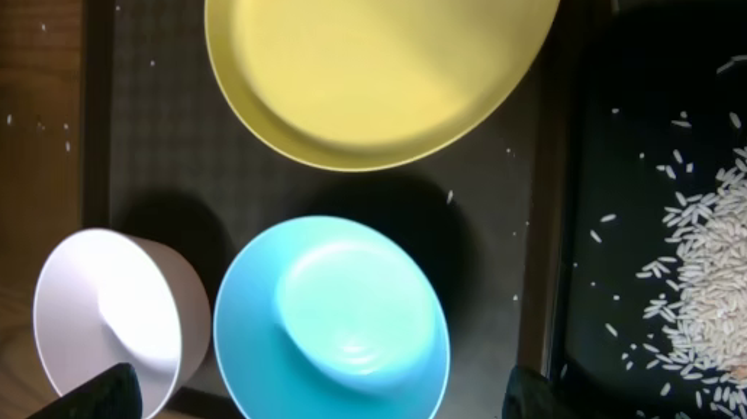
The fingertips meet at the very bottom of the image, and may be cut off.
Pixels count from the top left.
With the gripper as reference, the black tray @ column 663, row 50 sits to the right.
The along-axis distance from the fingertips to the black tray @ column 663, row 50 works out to 15.0 cm.
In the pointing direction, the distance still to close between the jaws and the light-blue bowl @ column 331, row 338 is 14.8 cm.
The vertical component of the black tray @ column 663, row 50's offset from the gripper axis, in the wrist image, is 6.0 cm up.
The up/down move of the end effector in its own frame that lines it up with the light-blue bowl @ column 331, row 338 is 9.5 cm down.
